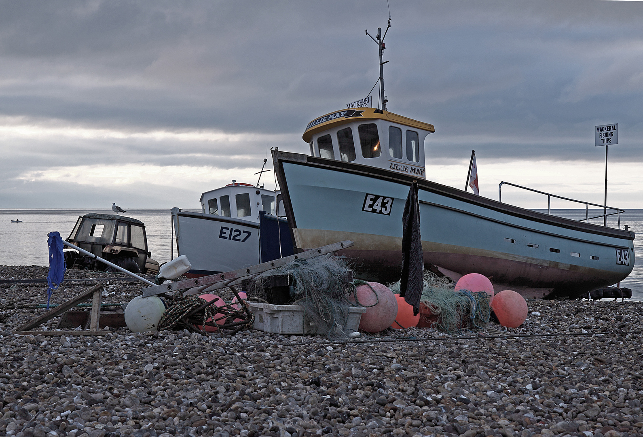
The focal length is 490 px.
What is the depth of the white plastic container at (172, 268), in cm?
561.3
